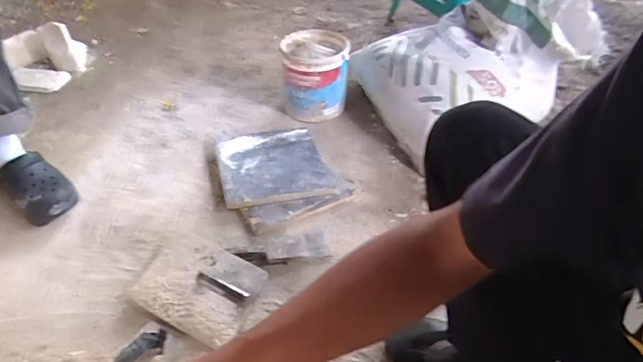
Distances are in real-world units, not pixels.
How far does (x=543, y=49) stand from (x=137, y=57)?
3.844 feet

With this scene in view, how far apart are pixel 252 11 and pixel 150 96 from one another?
64.5 centimetres

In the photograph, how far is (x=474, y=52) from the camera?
1120mm

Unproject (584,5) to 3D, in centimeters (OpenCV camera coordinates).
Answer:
(64.2, -43.1, 116.7)

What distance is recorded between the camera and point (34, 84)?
1.23 metres

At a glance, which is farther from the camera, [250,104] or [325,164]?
[250,104]

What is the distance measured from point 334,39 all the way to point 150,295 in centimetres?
82.0

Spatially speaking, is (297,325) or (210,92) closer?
(297,325)

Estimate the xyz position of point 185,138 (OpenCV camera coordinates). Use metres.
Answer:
(-0.355, -0.110, 1.143)

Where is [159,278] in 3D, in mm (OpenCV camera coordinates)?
(-302, 180, 817)

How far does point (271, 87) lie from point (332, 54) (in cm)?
27.2

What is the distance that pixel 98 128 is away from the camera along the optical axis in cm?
113.0

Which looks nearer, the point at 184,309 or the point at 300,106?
the point at 184,309

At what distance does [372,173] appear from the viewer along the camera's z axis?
43.72 inches

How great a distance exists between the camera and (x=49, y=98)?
3.990 ft

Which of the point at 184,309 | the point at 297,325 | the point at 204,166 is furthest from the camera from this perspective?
the point at 204,166

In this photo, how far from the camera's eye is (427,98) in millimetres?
1099

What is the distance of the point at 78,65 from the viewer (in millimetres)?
1336

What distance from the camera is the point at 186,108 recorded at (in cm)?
123.3

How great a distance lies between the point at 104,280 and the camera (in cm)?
83.3

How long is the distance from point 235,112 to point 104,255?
54.2 centimetres

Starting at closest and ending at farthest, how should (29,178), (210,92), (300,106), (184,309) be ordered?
(184,309) → (29,178) → (300,106) → (210,92)
